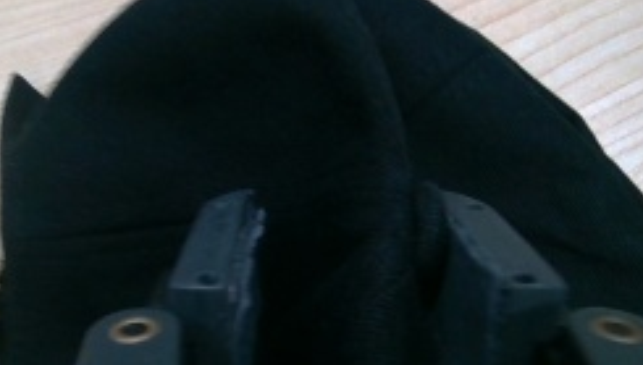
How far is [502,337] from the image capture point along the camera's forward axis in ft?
0.24

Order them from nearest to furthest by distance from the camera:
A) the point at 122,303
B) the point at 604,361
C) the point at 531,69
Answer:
the point at 604,361 → the point at 122,303 → the point at 531,69

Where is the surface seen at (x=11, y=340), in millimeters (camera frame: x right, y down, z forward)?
(-86, 44, 150)

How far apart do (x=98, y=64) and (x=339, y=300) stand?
108 millimetres

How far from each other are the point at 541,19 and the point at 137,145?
15.0cm

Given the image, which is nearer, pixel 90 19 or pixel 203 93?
pixel 203 93

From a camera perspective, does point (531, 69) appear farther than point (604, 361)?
Yes

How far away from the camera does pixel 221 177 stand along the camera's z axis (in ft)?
0.51

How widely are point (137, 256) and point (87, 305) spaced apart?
0.02m

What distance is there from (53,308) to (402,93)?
0.12m

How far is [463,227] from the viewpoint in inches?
3.61

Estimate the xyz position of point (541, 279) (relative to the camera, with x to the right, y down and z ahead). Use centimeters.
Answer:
(2.8, 1.3, 7.5)

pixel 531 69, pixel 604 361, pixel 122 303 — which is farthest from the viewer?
pixel 531 69

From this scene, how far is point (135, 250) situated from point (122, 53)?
5.8 cm

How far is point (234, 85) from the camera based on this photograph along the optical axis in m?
0.16

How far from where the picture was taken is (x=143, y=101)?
163 mm

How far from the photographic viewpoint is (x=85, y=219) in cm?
15.8

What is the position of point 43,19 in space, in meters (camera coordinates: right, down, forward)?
(-0.104, -0.061, 0.206)

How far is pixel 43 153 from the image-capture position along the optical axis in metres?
0.16

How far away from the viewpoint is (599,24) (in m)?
0.21

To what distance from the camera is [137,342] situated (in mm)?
65

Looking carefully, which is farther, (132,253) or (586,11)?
(586,11)

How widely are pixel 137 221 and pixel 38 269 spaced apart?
3.2 cm
